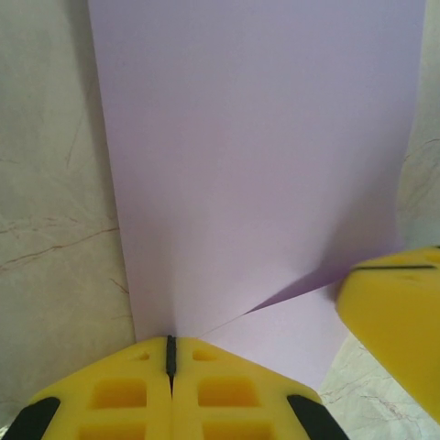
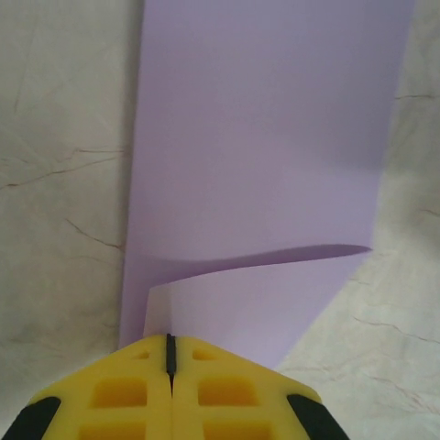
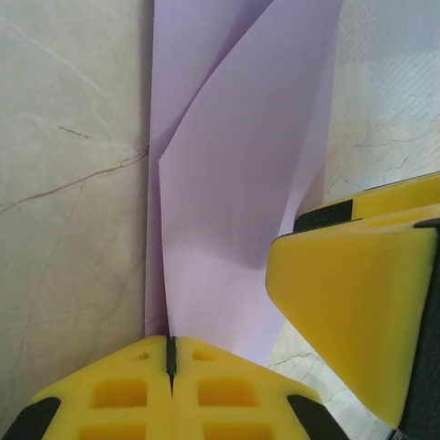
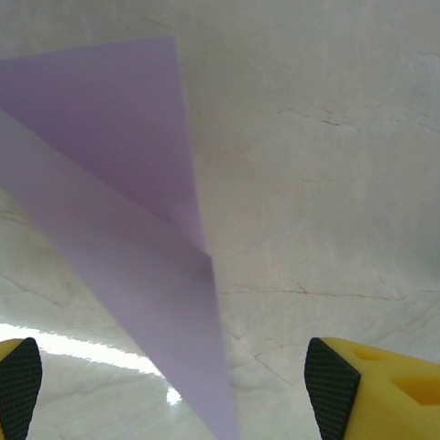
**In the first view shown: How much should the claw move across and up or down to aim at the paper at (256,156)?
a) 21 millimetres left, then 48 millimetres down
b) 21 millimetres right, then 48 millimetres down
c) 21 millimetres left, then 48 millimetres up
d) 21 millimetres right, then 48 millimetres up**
d

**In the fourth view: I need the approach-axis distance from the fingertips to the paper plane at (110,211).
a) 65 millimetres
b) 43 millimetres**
a

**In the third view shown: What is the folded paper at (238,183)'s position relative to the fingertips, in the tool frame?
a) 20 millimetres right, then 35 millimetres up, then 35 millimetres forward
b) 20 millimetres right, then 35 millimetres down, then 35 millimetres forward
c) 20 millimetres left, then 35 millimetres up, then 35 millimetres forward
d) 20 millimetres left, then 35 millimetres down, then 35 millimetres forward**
a

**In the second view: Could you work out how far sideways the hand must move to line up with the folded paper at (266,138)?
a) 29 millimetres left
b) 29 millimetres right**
b

